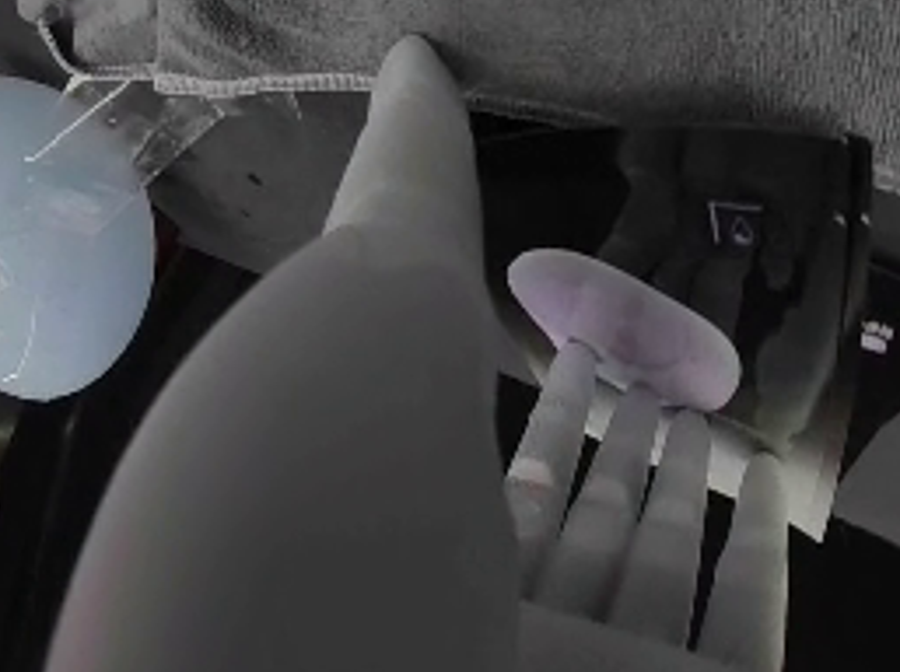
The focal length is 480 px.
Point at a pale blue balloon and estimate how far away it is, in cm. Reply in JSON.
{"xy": [26, 215], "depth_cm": 21.8}
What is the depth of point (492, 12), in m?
0.086
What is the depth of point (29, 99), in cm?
22.9
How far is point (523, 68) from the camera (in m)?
0.094
